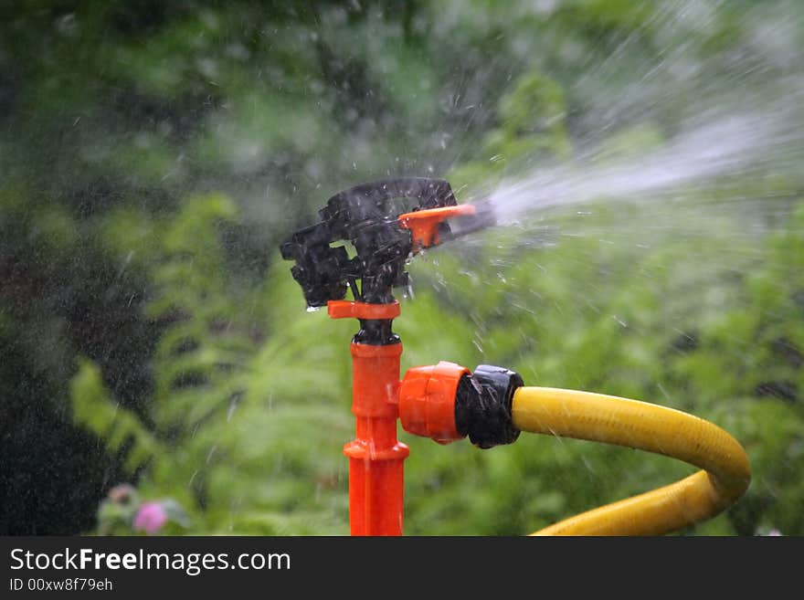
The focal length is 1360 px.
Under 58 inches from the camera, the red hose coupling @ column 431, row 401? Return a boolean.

True

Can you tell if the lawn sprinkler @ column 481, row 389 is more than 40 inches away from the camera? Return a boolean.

False

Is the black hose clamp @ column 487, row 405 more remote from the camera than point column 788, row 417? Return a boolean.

False

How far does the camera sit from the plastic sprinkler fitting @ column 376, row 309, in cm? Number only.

65.0

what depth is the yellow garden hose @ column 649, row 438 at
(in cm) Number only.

60.1

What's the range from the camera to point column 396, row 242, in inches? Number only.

25.3

